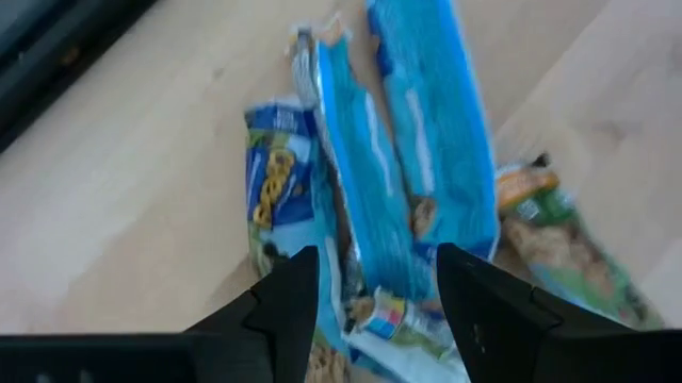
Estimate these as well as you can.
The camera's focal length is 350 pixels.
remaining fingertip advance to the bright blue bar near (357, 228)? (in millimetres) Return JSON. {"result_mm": 21}
